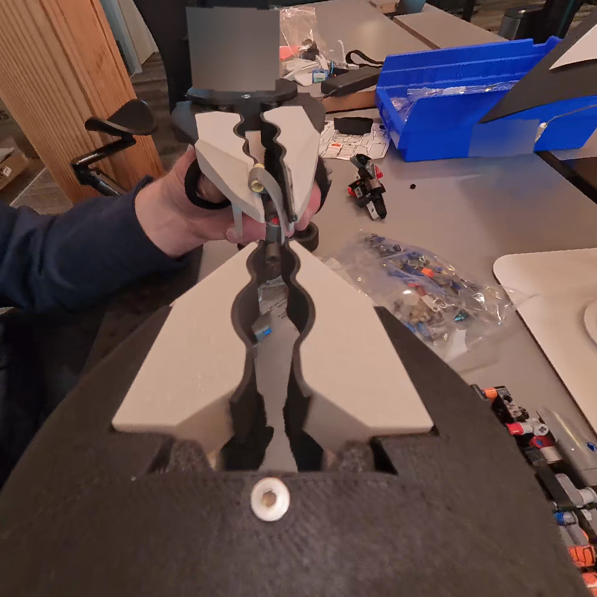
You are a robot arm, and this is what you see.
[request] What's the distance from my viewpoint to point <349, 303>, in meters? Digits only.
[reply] 0.098
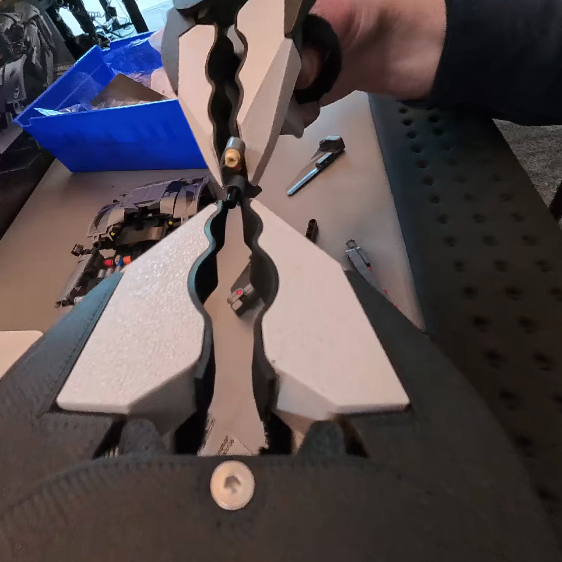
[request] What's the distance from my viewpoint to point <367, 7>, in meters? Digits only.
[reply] 0.217
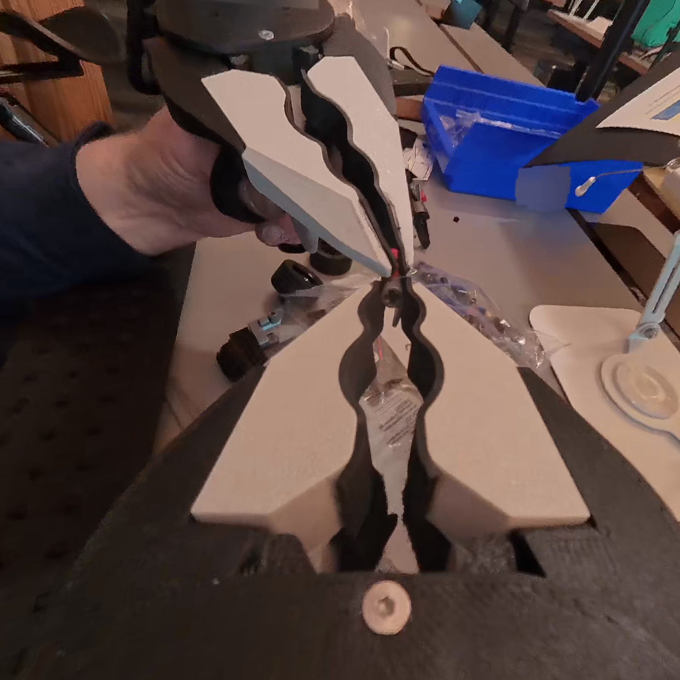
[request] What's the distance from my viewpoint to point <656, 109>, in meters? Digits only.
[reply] 0.355
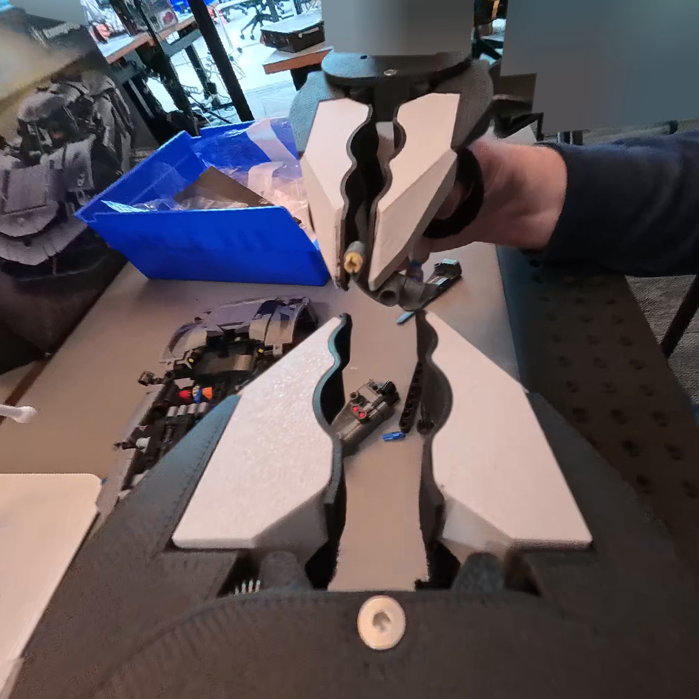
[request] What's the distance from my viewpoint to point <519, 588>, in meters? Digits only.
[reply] 0.059
